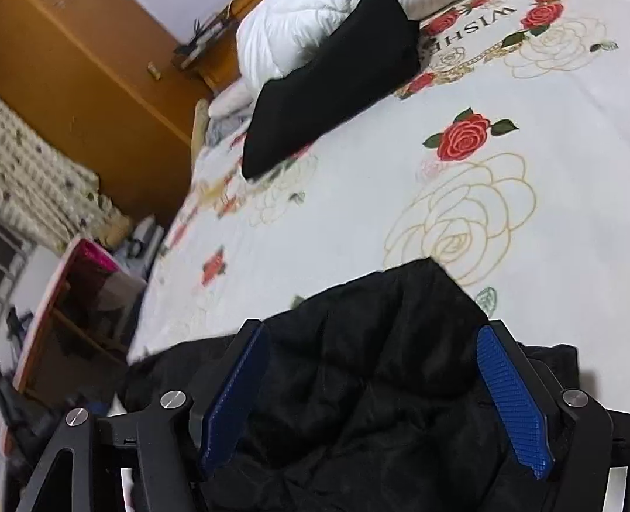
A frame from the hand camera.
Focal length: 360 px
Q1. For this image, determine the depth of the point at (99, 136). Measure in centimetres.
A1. 145.1 cm.

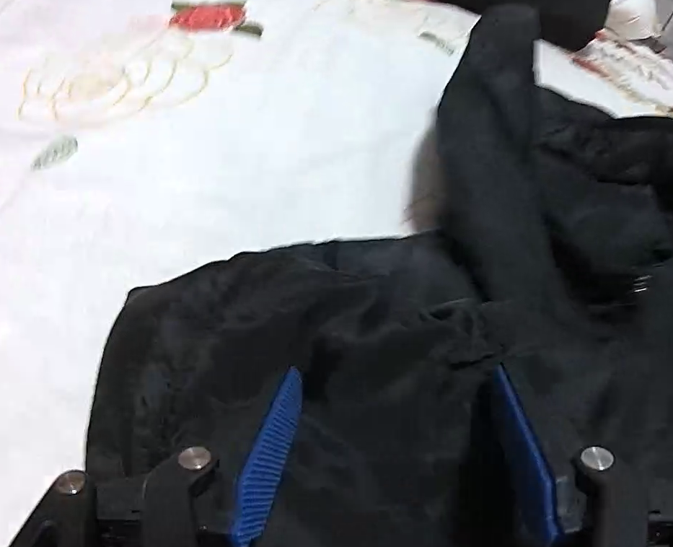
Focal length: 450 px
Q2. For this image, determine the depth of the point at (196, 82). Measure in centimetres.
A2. 32.9 cm.

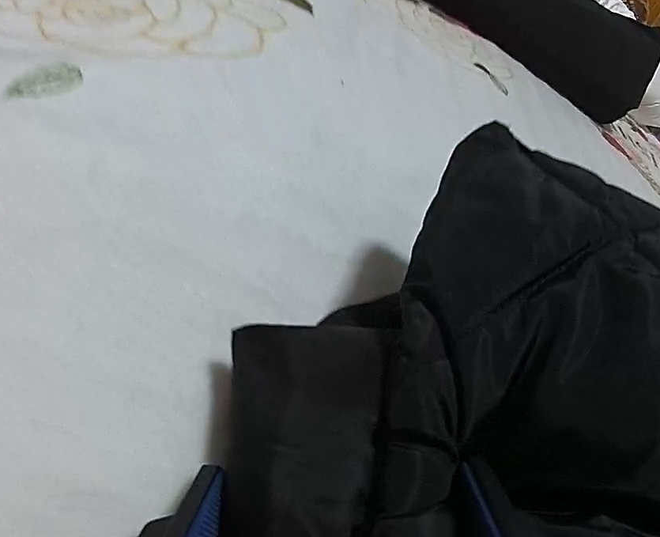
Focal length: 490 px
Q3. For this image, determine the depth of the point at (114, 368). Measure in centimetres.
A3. 11.8 cm.

